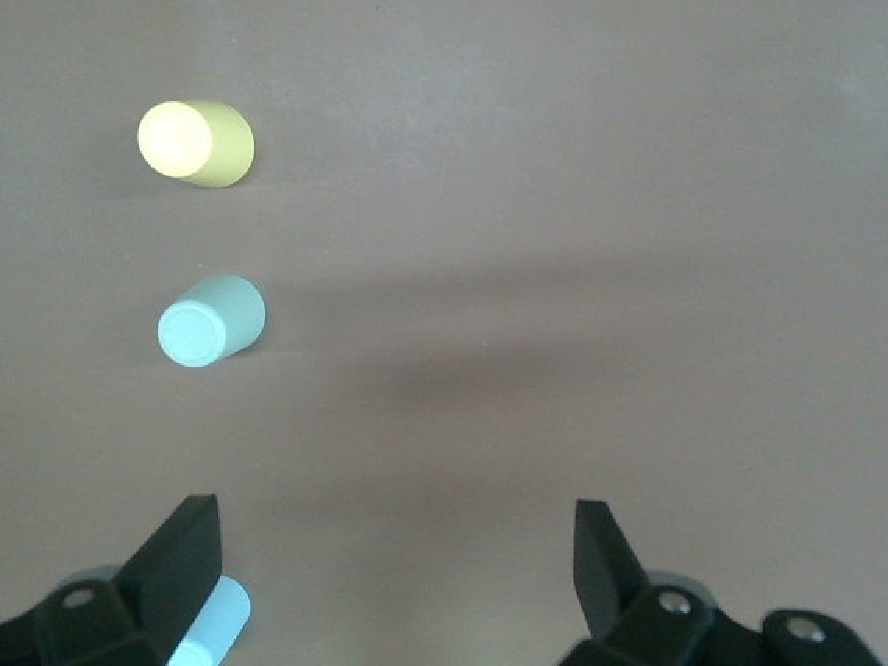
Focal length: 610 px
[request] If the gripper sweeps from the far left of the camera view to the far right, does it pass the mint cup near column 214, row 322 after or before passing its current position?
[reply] before
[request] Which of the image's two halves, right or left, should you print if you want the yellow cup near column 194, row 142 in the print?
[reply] left
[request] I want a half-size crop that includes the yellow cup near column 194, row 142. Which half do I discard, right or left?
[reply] right
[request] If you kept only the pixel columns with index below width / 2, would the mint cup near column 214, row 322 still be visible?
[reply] yes
